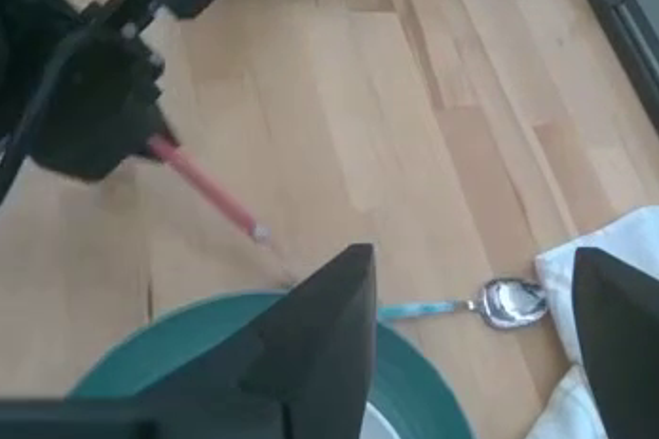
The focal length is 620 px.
* **gripper-frame in-plane end effector move to the small metal spoon near (509, 303):** right by 54 mm, down by 186 mm
* **sideways alignment to the red-handled fork near (206, 192):** left by 143 mm
* **remaining end effector advance to the red-handled fork near (206, 192):** 255 mm
* **gripper advance to level with the small metal spoon near (509, 303):** 295 mm
